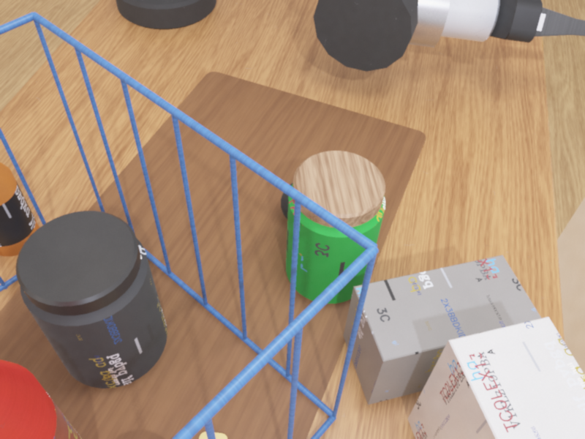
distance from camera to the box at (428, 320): 0.387 m
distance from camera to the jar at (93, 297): 0.339 m
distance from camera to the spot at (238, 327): 0.463 m
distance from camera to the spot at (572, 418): 0.296 m
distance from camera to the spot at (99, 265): 0.353 m
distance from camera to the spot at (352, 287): 0.461 m
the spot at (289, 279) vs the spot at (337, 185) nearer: the spot at (337, 185)
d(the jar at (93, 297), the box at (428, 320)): 0.219 m
